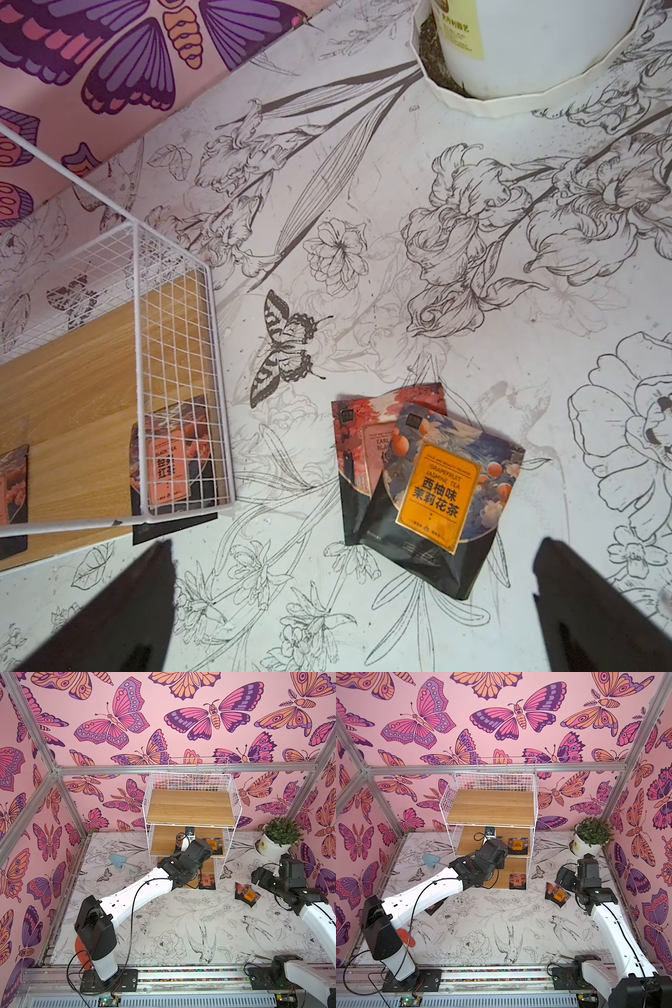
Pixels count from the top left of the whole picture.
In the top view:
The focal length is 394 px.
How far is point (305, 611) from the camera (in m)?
0.264
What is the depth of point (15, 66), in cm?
38.6
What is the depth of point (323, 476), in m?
0.281
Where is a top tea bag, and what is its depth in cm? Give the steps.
Pixel: (439, 497)
Opposite edges: (381, 479), (497, 524)
Apparent size = √((497 - 381)² + (524 - 479)²) = 124 px
True size ≈ 7.3 cm
Depth = focal length × true size / apparent size = 394 × 7.3 / 124 = 23.2 cm
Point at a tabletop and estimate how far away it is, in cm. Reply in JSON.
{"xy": [651, 274], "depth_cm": 23.7}
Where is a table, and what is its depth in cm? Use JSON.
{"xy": [590, 274], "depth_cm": 24.8}
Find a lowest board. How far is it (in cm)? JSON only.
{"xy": [78, 393], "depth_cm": 36.9}
